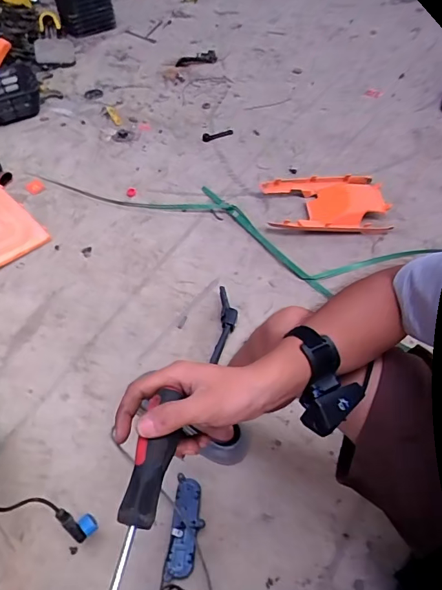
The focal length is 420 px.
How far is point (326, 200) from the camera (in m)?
1.333
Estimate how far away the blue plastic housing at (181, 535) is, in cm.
74.5
